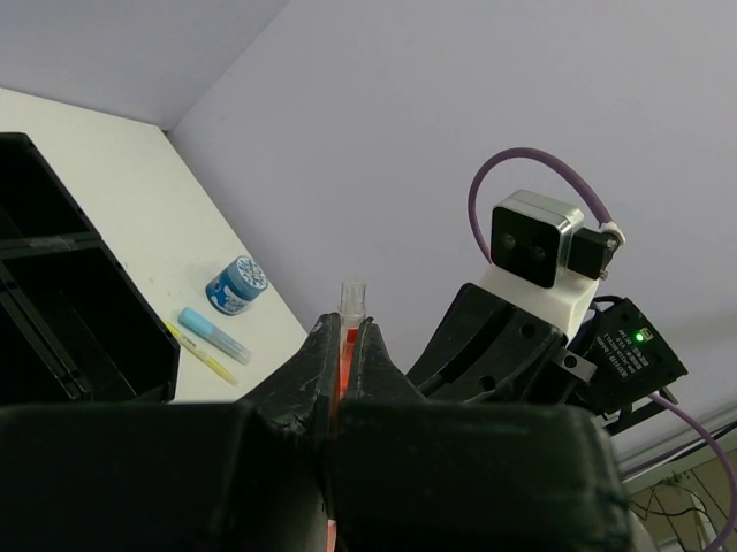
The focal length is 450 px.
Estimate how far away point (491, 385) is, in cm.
20.7
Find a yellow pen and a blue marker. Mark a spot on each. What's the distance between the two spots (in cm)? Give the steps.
Yellow pen: at (219, 367), depth ≈ 60.1 cm
Blue marker: at (192, 321), depth ≈ 59.6 cm
Difference across the image ≈ 7.0 cm
Depth difference = 60.1 − 59.6 = 0.5 cm
Total distance = √(difference across the image² + depth difference²) = √(7.0² + 0.5²) = 7.0 cm
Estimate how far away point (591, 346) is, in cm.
26.7
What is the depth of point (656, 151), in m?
0.671
